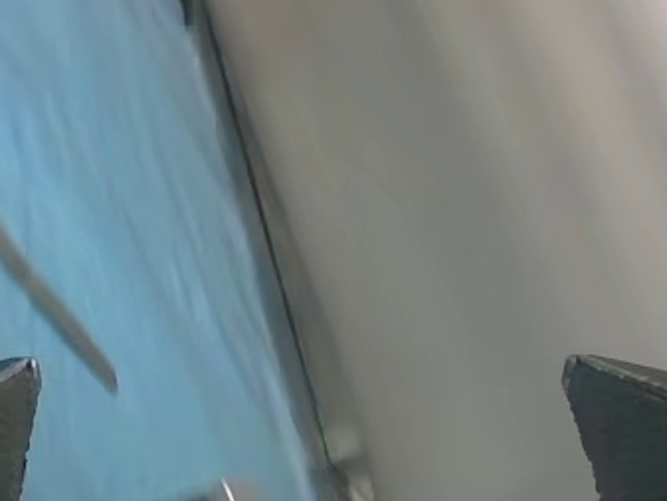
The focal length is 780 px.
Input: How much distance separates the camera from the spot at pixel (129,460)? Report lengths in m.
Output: The spot at pixel (129,460) is at a depth of 0.20 m.
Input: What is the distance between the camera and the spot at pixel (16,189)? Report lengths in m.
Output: From the lens, the spot at pixel (16,189) is about 0.18 m away.
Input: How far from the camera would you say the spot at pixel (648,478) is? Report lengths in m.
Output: Relative to the camera, the spot at pixel (648,478) sits at a depth of 0.09 m.
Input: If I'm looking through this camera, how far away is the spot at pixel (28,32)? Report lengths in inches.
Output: The spot at pixel (28,32) is at a depth of 9 in.
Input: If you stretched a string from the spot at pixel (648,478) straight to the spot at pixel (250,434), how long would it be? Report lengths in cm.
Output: The Euclidean distance from the spot at pixel (648,478) to the spot at pixel (250,434) measures 30 cm.
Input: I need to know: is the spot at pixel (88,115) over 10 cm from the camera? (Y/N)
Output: Y.
